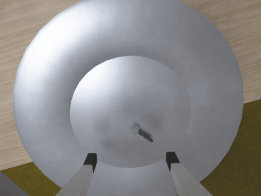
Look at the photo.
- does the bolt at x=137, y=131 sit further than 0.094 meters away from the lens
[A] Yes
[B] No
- [A] Yes
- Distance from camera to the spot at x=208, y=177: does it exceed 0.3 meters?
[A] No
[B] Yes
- [A] No
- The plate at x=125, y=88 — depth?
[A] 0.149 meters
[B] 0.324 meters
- [A] 0.149 meters
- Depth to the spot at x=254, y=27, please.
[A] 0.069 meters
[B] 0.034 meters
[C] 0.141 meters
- [C] 0.141 meters
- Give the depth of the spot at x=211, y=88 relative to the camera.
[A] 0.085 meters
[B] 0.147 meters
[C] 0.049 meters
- [B] 0.147 meters
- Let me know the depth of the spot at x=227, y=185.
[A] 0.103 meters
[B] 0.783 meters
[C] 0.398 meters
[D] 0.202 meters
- [D] 0.202 meters
